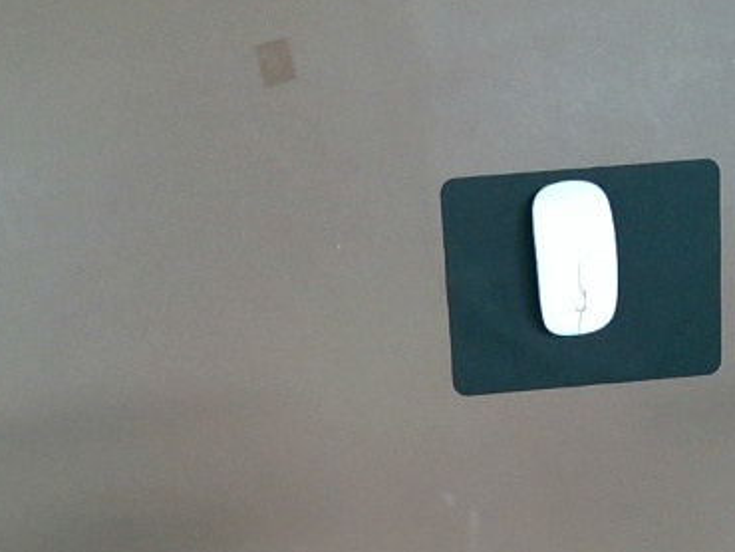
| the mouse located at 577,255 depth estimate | 0.57 m |
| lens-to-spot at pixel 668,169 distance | 0.57 m |
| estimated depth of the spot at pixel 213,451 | 0.58 m |
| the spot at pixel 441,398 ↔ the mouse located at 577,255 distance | 0.15 m |
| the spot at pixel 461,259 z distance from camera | 0.58 m |
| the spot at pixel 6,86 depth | 0.56 m |
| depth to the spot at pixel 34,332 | 0.57 m |
